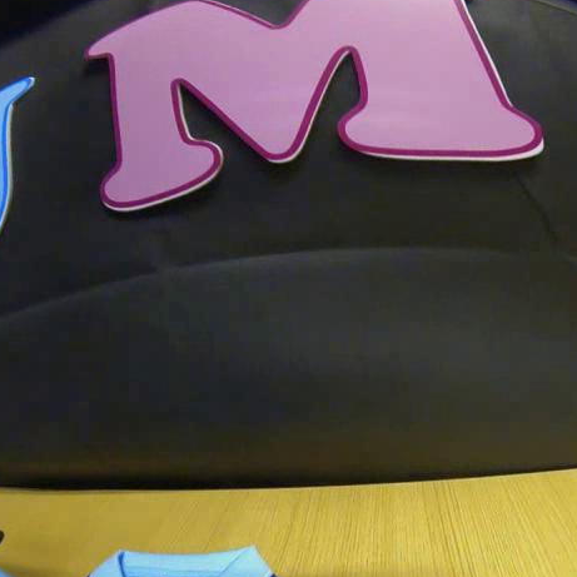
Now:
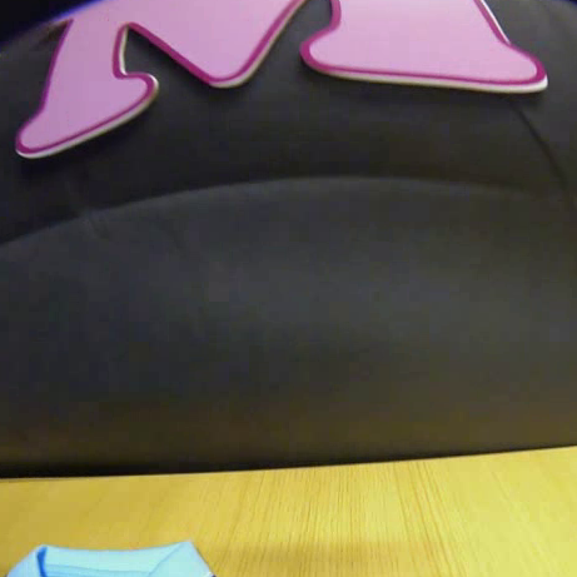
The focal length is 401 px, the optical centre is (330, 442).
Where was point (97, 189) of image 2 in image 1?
[168, 249]
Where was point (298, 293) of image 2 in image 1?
[342, 344]
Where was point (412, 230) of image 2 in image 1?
[434, 293]
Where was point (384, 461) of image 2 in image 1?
[413, 480]
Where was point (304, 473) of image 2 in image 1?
[345, 491]
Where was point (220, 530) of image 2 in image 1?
[276, 538]
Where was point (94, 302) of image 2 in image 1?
[168, 345]
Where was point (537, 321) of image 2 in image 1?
[541, 362]
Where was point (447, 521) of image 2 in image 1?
[463, 531]
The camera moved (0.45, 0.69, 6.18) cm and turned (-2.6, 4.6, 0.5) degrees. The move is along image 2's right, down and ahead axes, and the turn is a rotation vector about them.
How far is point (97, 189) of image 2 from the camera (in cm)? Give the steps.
Match in image 1: (168, 249)
Lens distortion: too large to triangulate
Estimated depth ≈ 17.1 cm
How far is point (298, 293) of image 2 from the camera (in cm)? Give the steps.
Match in image 1: (342, 344)
Lens distortion: too large to triangulate
Estimated depth ≈ 23.9 cm
